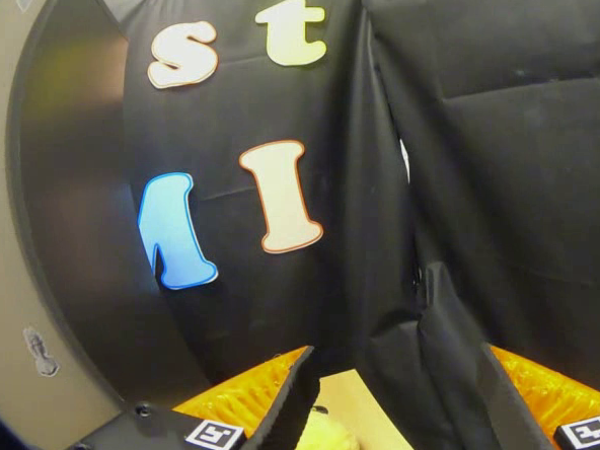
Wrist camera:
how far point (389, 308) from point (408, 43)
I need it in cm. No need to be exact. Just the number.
80
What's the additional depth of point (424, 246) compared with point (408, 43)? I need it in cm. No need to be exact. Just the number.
15
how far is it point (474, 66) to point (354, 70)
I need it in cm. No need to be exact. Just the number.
39
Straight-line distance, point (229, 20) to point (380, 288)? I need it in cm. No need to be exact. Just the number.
95
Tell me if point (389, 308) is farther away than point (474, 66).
yes
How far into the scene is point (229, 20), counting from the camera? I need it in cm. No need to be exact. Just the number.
73
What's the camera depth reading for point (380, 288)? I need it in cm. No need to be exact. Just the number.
84
